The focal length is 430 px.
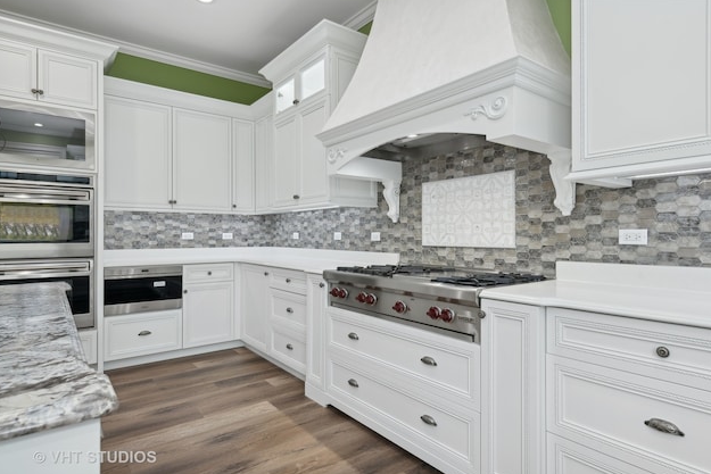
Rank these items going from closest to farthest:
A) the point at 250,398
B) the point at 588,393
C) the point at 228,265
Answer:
the point at 588,393
the point at 250,398
the point at 228,265

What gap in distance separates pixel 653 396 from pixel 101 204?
3776 mm

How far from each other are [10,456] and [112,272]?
3.47 m

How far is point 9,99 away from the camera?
317 centimetres

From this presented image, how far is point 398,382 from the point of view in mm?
2242

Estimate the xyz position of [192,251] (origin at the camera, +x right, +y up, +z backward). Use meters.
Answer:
(-1.73, -0.16, -4.56)

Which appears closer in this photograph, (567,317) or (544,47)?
(567,317)

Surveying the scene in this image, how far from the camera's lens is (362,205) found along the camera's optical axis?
341 cm

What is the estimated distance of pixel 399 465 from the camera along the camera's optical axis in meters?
2.13

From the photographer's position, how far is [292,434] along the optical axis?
2.45 metres

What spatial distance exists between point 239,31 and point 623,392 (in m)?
3.96

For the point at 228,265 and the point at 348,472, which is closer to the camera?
the point at 348,472

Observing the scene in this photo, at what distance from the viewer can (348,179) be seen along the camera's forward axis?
10.9 feet

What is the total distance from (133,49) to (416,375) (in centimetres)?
414

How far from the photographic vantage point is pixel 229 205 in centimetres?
452

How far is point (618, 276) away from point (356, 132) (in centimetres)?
164

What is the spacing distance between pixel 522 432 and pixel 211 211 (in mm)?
3625

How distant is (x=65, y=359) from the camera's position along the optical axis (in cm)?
75

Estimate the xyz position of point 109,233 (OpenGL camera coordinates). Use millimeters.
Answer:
(-2346, 32, -4102)

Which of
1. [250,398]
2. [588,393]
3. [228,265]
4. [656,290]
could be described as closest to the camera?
[588,393]

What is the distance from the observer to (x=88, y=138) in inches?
135

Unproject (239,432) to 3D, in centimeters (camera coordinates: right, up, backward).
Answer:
(-67, -114, -249)

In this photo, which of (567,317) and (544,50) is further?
(544,50)
